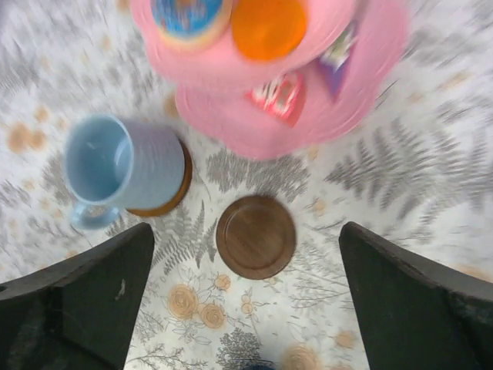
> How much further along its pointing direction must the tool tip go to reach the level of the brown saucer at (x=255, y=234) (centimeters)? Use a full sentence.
The gripper's remaining advance to be level with the brown saucer at (x=255, y=234) is 11.0 centimeters.
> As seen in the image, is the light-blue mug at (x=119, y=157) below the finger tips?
No.
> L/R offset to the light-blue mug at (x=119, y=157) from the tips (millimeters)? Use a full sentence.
The left-right offset of the light-blue mug at (x=119, y=157) with respect to the end effector is 149 millimeters to the left.
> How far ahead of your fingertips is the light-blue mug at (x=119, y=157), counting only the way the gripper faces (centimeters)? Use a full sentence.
For the fingertips to be even with the light-blue mug at (x=119, y=157), the arm must advance 19.2 centimeters.
